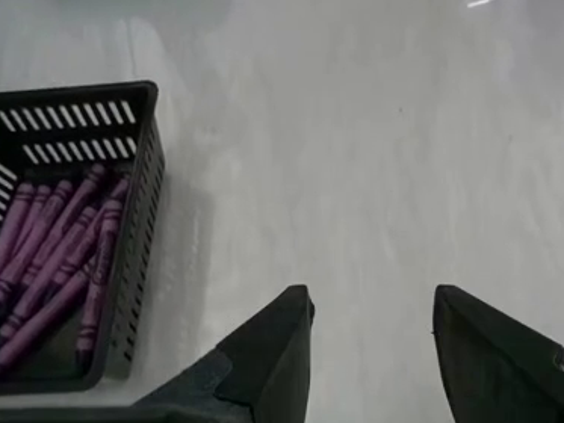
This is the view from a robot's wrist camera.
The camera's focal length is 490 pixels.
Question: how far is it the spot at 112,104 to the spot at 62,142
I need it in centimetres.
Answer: Close to 4.4 centimetres.

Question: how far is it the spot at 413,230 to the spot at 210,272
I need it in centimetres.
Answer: Close to 11.0 centimetres.

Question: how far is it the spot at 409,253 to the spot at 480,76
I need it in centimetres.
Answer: Close to 14.0 centimetres.

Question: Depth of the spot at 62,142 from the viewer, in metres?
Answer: Roughly 0.297 metres from the viewpoint.

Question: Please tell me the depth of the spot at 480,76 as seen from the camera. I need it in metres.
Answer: The depth is 0.311 metres.

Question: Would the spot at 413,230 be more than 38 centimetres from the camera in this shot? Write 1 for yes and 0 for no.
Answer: 0

